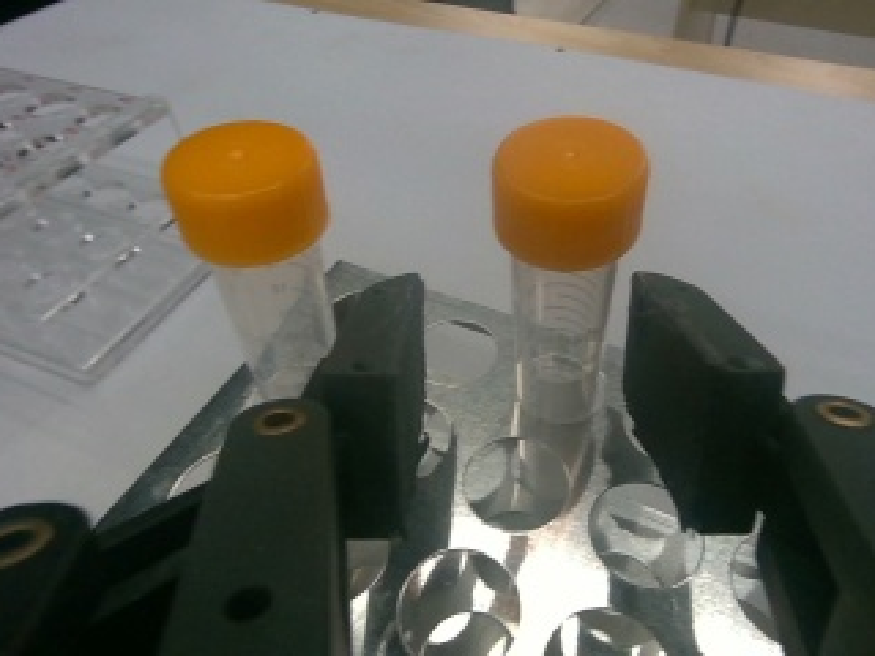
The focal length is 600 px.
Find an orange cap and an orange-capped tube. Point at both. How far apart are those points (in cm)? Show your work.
Orange cap: pixel (239, 170), depth ≈ 7.8 cm
Orange-capped tube: pixel (570, 165), depth ≈ 7.7 cm
Difference across the image ≈ 4.3 cm
Depth difference = 7.8 - 7.7 = 0.1 cm
Straight-line distance = √(difference across the image² + depth difference²) = √(4.3² + 0.1²) = 4.3 cm
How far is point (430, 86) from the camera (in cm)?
37.1
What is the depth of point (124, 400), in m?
0.210
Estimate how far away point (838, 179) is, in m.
0.298
